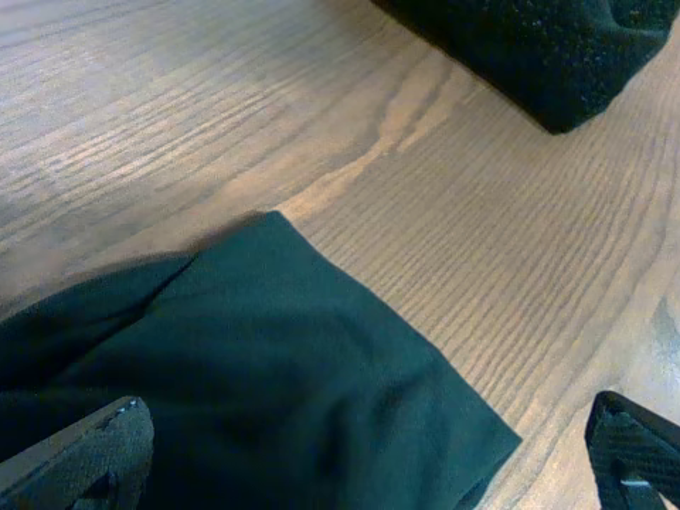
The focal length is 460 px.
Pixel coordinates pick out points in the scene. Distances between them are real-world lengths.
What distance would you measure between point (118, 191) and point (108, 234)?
1.01 inches

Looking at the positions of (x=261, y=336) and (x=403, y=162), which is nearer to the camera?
(x=261, y=336)

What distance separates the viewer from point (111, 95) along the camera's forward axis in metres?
0.27

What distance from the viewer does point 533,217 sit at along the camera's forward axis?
0.951ft

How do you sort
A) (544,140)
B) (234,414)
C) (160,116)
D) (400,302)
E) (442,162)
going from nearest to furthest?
(234,414) < (400,302) < (160,116) < (442,162) < (544,140)

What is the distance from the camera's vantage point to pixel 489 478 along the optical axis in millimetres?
203

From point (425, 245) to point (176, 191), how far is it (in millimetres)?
139

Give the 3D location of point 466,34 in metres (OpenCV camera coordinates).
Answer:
(0.095, -0.165, 0.339)

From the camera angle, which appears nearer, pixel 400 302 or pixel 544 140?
pixel 400 302

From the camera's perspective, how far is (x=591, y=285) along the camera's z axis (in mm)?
271

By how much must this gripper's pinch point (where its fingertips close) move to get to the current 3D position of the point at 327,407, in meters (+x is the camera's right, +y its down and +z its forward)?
(-0.008, 0.032, 0.104)

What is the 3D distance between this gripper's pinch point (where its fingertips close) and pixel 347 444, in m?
0.11

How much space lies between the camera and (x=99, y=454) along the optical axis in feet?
0.27

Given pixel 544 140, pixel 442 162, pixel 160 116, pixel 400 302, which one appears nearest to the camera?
pixel 400 302

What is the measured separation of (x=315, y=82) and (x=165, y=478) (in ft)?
0.81

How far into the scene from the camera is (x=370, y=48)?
34.1 centimetres

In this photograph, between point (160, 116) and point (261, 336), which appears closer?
point (261, 336)

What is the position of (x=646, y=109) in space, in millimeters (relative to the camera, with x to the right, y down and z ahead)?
(262, -124, 378)

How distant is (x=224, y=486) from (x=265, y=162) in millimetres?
169

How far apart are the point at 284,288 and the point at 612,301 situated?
0.20 m

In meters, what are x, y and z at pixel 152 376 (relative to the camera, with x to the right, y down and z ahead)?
(-0.077, 0.050, 0.192)

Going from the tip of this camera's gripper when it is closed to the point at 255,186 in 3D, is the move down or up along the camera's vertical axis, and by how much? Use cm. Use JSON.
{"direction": "up", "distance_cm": 7.2}

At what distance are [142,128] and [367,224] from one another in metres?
0.14

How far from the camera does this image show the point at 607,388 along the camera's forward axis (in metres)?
0.24

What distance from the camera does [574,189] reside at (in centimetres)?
31.0

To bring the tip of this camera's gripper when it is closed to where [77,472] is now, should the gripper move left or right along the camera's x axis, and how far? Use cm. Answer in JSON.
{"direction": "left", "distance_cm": 4.6}

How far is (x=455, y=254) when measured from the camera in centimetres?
26.3
